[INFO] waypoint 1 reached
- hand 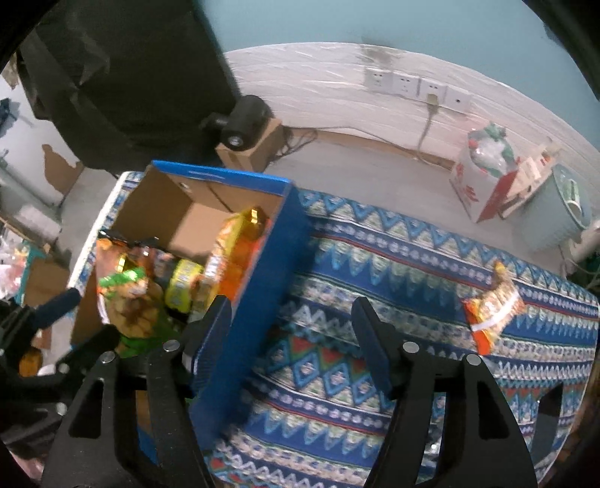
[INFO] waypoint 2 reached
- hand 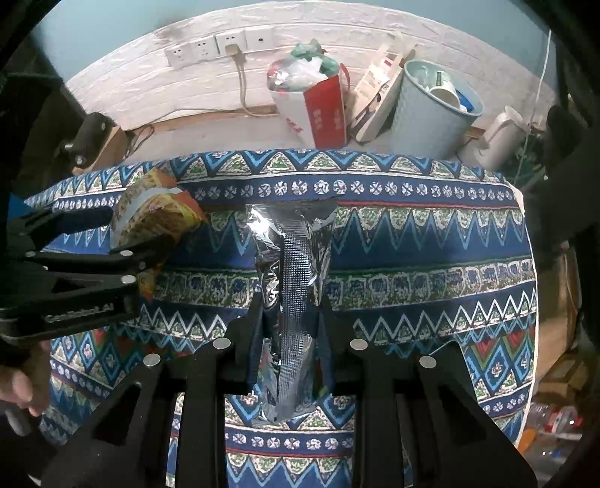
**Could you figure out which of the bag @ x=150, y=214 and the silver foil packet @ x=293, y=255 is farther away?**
the bag

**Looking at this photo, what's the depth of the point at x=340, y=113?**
517 mm

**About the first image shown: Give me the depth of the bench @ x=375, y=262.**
258 mm

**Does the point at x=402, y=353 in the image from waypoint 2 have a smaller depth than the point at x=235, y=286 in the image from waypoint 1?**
yes

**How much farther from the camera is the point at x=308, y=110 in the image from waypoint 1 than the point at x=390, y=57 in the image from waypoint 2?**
360 mm

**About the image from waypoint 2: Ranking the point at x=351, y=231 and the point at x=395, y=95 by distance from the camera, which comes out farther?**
the point at x=395, y=95

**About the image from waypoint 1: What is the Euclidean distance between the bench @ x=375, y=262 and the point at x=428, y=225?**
86 mm

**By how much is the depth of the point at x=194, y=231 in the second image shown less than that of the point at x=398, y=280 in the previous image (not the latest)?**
64 mm

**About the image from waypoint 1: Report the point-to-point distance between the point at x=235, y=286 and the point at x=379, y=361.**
179 mm

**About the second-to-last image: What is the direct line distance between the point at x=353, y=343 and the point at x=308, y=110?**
822 mm

